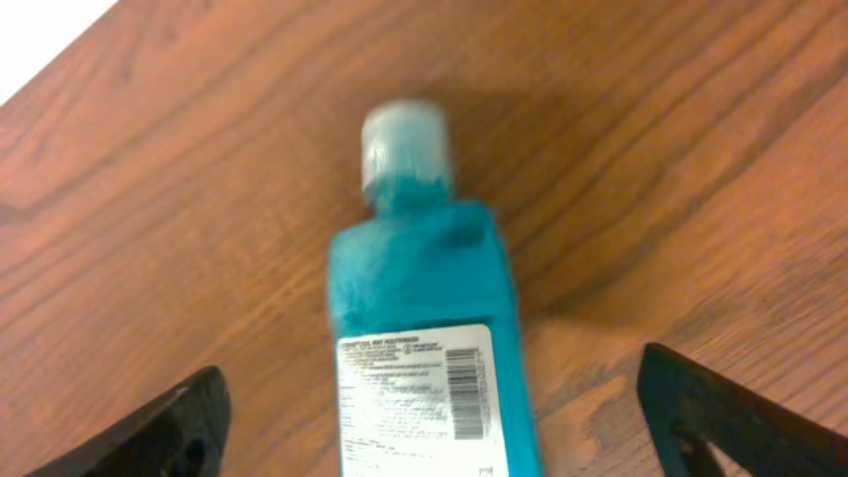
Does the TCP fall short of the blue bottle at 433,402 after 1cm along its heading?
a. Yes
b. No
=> a. Yes
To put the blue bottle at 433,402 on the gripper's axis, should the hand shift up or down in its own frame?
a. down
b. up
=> a. down
